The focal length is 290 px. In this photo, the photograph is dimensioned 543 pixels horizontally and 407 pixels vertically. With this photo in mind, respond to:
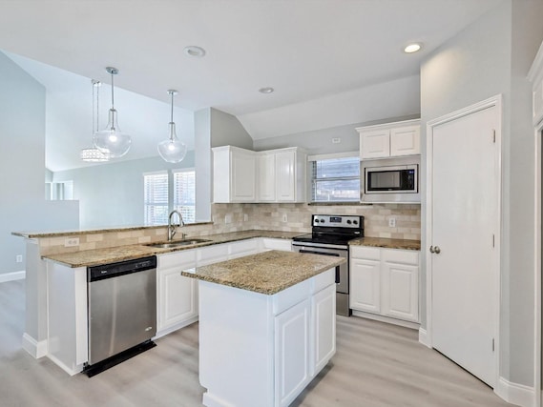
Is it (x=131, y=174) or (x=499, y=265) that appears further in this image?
(x=131, y=174)

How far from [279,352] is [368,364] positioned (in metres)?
1.17

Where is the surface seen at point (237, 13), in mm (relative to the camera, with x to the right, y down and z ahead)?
(-256, -1419, 2135)

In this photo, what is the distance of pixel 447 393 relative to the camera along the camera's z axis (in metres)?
2.08

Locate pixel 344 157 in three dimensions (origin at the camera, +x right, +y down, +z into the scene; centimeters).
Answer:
(110, -69, 427)

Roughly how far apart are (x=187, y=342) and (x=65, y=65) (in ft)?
9.99

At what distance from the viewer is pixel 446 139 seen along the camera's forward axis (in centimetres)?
254

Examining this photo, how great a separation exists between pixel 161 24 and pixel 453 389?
357cm

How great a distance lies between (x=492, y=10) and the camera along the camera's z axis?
207 cm

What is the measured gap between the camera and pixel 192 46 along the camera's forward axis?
8.45 ft

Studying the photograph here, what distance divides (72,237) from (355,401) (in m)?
2.83

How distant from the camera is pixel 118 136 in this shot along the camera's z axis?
3120 millimetres

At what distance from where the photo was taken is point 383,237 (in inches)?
151

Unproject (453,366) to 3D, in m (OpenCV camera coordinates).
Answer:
(1.54, 1.38, 2.40)

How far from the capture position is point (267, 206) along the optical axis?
501cm

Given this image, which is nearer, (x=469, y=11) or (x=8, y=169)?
(x=469, y=11)

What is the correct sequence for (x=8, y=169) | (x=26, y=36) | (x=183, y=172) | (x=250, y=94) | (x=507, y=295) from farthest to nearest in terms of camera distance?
(x=183, y=172), (x=8, y=169), (x=250, y=94), (x=26, y=36), (x=507, y=295)

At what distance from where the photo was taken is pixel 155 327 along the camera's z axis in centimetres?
285

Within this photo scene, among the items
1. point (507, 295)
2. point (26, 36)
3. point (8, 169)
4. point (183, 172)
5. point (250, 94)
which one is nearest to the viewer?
point (507, 295)

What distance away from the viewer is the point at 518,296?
196 cm

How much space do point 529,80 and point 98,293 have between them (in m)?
3.58

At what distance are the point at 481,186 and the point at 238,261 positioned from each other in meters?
1.99
